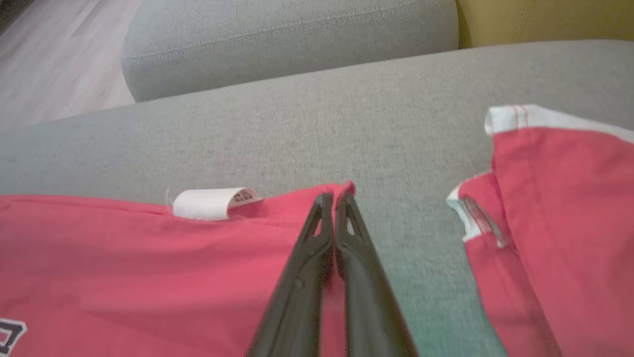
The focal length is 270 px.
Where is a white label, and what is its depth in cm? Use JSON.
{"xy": [209, 202], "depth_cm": 16.1}
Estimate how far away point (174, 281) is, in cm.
15.3
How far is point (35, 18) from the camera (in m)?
1.56
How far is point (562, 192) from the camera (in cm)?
12.4
